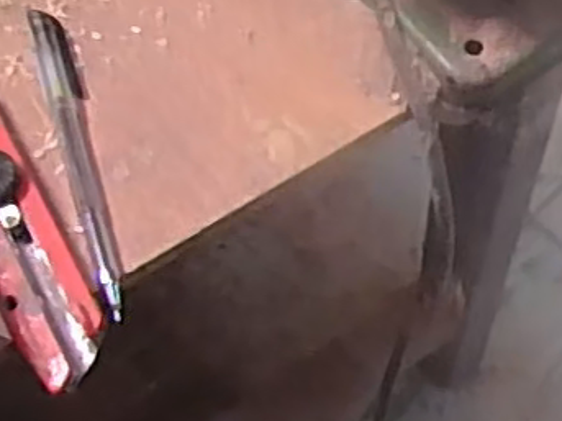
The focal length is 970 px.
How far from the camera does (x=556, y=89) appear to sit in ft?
2.00

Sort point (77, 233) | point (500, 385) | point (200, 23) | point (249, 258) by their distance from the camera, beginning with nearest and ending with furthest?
1. point (77, 233)
2. point (200, 23)
3. point (500, 385)
4. point (249, 258)

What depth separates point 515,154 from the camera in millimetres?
648

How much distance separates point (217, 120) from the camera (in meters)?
0.40

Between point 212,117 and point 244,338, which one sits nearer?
point 212,117

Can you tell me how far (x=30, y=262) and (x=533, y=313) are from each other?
82.5 centimetres

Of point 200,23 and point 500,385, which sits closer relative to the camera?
point 200,23

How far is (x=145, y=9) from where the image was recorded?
0.43 meters

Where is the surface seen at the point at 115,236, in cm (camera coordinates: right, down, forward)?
(-6.4, 1.0, 37.7)

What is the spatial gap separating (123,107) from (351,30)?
0.329ft

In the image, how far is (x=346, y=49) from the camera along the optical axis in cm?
40.8

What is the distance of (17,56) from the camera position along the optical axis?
0.42 metres

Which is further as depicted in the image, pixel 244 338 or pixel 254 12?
pixel 244 338

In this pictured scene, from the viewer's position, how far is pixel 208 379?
4.022 ft

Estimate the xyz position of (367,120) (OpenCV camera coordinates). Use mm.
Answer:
(35, -36, 392)

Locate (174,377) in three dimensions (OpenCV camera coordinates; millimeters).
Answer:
(-130, 204, 1180)

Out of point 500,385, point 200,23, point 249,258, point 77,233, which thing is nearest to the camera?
point 77,233

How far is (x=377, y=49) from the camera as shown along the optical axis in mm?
404

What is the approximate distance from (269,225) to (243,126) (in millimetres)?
768

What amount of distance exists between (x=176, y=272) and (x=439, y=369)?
1.011 ft

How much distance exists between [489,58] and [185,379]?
884 millimetres

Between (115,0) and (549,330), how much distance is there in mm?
781

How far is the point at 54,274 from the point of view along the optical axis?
36.5 cm
